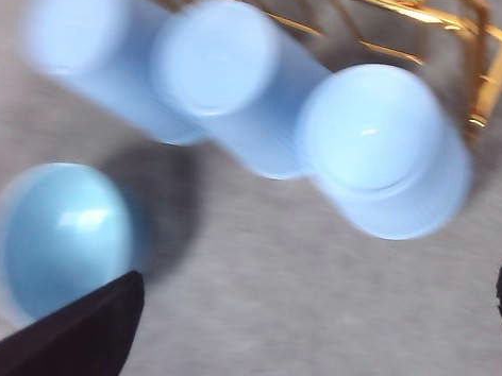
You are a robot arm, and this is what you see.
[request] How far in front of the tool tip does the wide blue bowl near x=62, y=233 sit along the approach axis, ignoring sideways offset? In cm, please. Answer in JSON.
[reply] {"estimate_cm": 24.2}
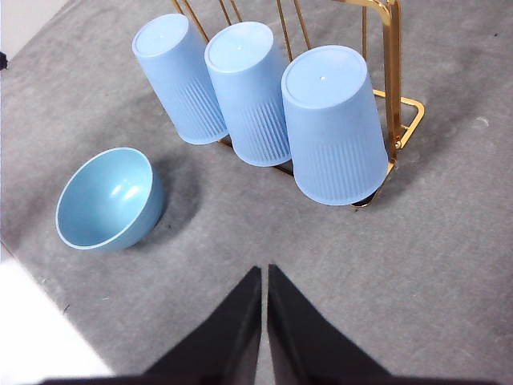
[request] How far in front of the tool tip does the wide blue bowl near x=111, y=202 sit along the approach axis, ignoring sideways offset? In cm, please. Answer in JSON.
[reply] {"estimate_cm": 29.5}
